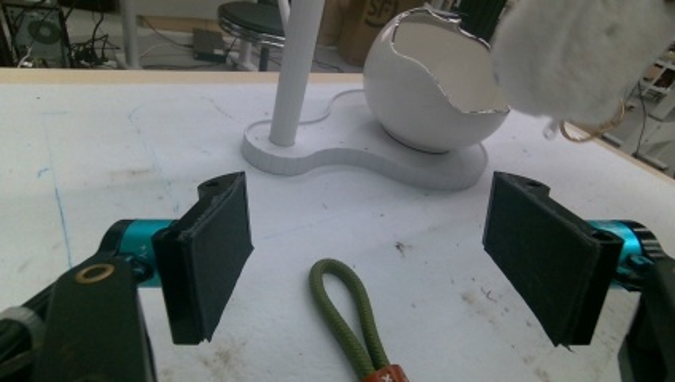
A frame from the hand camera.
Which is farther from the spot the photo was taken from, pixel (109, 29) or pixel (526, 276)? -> pixel (109, 29)
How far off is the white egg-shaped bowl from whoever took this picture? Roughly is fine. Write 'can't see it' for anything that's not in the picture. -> 26 cm
